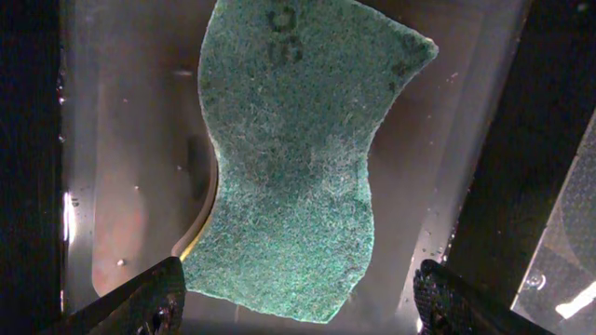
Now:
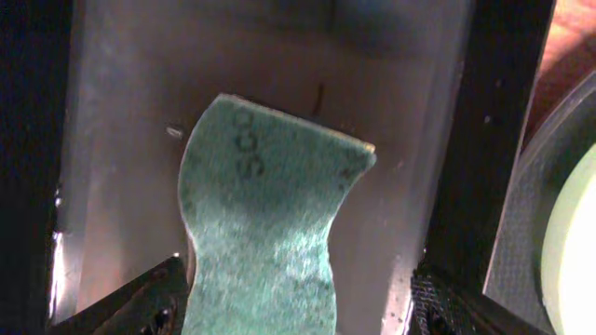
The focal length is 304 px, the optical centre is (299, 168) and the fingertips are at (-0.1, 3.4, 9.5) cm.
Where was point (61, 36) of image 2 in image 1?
out of view
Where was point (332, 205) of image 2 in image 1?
[379, 109]
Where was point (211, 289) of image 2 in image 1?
[237, 202]
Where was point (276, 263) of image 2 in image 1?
[311, 174]
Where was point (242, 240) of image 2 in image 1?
[273, 144]
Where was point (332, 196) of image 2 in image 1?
[381, 98]
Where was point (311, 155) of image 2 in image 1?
[359, 41]
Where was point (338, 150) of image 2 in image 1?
[393, 36]
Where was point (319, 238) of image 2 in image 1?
[360, 150]
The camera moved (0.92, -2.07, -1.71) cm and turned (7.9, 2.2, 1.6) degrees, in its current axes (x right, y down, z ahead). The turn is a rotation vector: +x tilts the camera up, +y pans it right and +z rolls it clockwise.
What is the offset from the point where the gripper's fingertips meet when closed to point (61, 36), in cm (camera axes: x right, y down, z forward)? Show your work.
In image 1: out of view, so can't triangulate
Depth by eye ≈ 11.3 cm
Right of the camera ≈ -9.0 cm
Down from the camera ≈ -5.0 cm
Offset = (right, down, depth) − fingertips = (-9.0, -5.0, 11.3) − (-0.1, 3.4, 9.5) = (-8.9, -8.4, 1.8) cm
Between the fingers? no
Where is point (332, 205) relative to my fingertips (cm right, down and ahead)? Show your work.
In image 1: (379, 109)
Lens distortion: small
Corrected for the turn = (379, 109) rotated by (-7.9, -2.2, -1.6) degrees = (364, 150)
Shift in y = 150 − 205 = -55 px
Pixels from centre = 150 − 168 = -18 px
Depth = (focal length × move down − pixels from centre × move ahead) ÷ shift = (304 × (-2.07) − (-18) × (-1.71)) ÷ (-55) = (-629.28 − 30.78) ÷ (-55) = -660.06 ÷ (-55) = 12.0 cm
Right of the camera = (x − centre x) × depth ÷ focal length = (332 − 299) × 12.0 ÷ 304 = 1.3 cm
Down from the camera = (y − centre y) × depth ÷ focal length = (205 − 168) × 12.0 ÷ 304 = 1.5 cm
Offset = (right, down, depth) − fingertips = (1.3, 1.5, 12.0) − (-0.1, 3.4, 9.5) = (1.4, -1.9, 2.5) cm
Between the fingers? no
